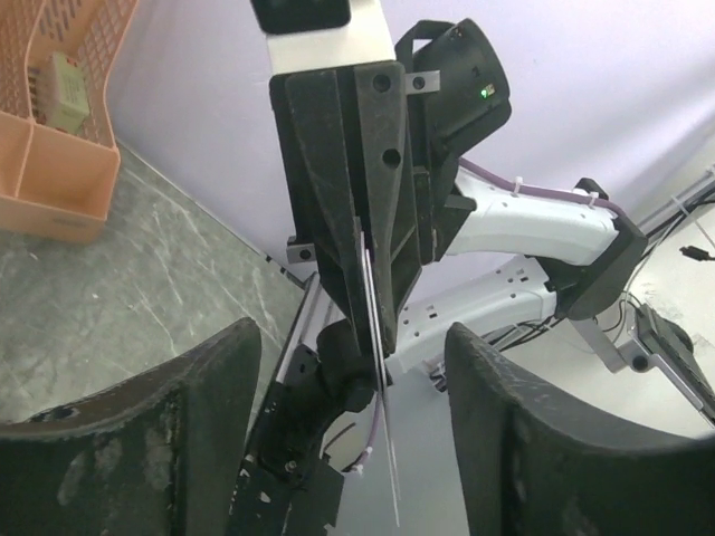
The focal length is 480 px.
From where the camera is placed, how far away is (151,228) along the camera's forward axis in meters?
0.625

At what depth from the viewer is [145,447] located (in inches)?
2.93

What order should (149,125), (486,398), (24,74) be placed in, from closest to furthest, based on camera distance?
(486,398) → (24,74) → (149,125)

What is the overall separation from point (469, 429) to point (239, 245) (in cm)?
66.2

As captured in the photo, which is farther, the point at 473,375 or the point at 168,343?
the point at 168,343

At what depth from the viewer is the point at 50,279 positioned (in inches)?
18.75

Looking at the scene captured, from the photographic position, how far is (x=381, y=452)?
645 millimetres

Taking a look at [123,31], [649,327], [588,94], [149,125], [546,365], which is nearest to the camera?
[123,31]

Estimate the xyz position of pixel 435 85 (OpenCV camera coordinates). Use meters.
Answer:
(0.037, -0.086, 0.225)

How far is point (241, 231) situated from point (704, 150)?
0.740 m

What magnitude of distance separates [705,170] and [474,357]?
74.4cm

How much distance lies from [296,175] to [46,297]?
365mm

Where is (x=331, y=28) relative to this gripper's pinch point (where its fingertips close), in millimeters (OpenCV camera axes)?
(-10, -127, 70)

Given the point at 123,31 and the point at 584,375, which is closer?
the point at 123,31

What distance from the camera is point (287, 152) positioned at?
221 millimetres

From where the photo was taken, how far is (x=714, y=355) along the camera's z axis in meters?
1.057

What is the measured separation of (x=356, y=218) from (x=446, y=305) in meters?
0.327

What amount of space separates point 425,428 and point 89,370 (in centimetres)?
49.9

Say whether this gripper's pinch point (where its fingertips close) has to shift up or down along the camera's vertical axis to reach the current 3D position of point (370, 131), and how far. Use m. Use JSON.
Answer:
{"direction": "up", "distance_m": 0.077}

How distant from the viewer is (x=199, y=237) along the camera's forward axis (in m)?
0.678

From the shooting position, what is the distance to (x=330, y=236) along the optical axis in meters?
0.213

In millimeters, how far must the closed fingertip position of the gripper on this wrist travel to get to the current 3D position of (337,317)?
639

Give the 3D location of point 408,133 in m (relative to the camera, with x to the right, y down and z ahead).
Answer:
(0.023, -0.061, 0.218)

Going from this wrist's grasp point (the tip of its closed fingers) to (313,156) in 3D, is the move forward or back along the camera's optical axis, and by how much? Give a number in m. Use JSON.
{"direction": "forward", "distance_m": 0.058}

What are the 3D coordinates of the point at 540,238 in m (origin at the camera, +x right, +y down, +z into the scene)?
(0.163, -0.026, 0.424)

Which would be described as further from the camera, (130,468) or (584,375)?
(584,375)

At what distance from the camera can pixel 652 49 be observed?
0.649 m
